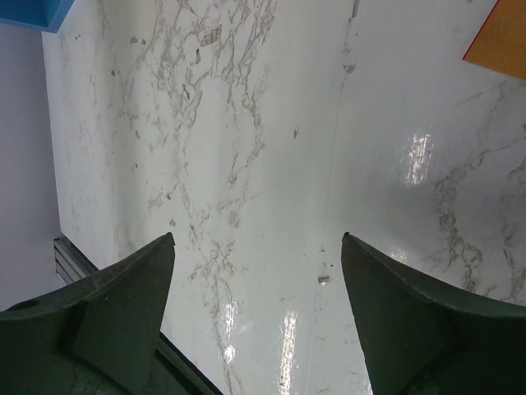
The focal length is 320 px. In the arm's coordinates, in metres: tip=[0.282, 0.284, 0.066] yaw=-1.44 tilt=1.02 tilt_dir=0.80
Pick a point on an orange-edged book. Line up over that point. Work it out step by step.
Orange-edged book: at (497, 48)
Going straight down, the gripper lands at: (323, 225)
Error right in the image ~ 0.079 m
Error up in the image ~ 0.079 m
Image right, in the arm's axes = (cos(yaw), sin(yaw)) = (cos(-1.44), sin(-1.44)) = (0.130, -0.991)
Image up, in the arm's axes = (-sin(yaw), cos(yaw)) = (0.991, 0.130)
Move = error right * image right + error up * image up = 0.079 * (0.130, -0.991) + 0.079 * (0.991, 0.130) = (0.089, -0.068) m
New position = tip + move = (0.282, 0.284) + (0.089, -0.068) = (0.371, 0.216) m
Distance to move = sqrt(0.089**2 + (-0.068)**2) = 0.112 m
Lined up to begin with (within 0.02 m)? 0.112 >= 0.02, so no
